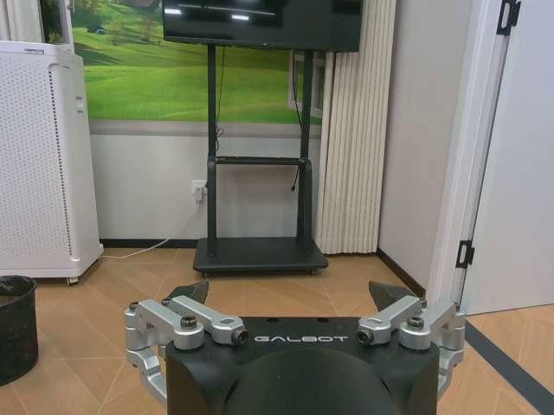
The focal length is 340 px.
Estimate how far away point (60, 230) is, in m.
1.489
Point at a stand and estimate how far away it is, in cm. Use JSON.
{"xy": [259, 252], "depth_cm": 186.3}
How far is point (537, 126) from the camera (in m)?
1.312
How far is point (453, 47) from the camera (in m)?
1.366
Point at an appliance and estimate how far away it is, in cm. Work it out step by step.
Position in the image: (46, 159)
Endpoints: (51, 44), (51, 277)
Apparent size = 277 - 44 = 233 px
True size ~ 99.5 cm
Distance from the camera = focal length * true size / apparent size = 340 * 99.5 / 233 = 145.2 cm
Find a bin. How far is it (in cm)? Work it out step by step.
Position in the image: (16, 327)
Endpoints: (19, 276), (19, 378)
Apparent size = 378 - 276 = 102 px
True size ~ 31.9 cm
Distance from the camera = focal length * true size / apparent size = 340 * 31.9 / 102 = 106.3 cm
